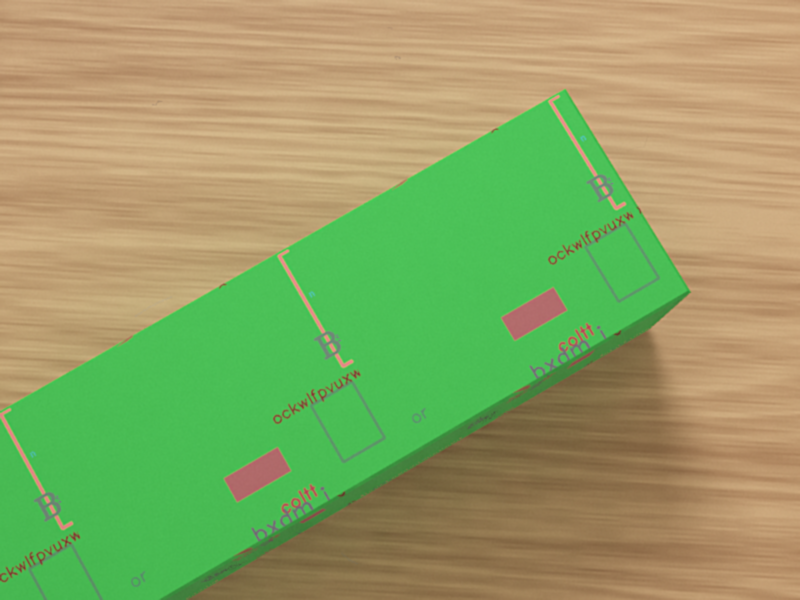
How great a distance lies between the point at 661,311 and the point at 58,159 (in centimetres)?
19.5

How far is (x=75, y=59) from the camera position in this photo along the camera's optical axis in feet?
1.648

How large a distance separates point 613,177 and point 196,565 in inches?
5.79

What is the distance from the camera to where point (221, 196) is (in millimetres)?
495

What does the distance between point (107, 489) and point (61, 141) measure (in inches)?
5.35

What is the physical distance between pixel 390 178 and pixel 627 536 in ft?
0.428

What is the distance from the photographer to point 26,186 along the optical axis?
496 millimetres

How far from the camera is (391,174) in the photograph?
496 mm

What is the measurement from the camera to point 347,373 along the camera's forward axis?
1.355 feet

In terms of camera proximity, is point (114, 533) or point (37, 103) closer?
point (114, 533)

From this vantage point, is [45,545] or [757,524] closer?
[45,545]

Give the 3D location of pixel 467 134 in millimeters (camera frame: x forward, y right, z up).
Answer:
(498, 21, 51)

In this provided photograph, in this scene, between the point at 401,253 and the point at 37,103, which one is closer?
the point at 401,253

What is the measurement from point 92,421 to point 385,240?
0.089 meters

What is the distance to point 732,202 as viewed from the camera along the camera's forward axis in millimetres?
494

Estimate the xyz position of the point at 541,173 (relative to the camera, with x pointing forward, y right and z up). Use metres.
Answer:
(0.421, 0.037, 0.033)

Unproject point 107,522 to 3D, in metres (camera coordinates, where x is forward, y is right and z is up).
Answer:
(0.408, -0.074, -0.057)

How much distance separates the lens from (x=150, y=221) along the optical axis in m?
0.494

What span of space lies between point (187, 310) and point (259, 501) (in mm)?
53

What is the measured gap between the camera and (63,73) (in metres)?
0.502

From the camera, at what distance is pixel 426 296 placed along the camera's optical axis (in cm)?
41.6
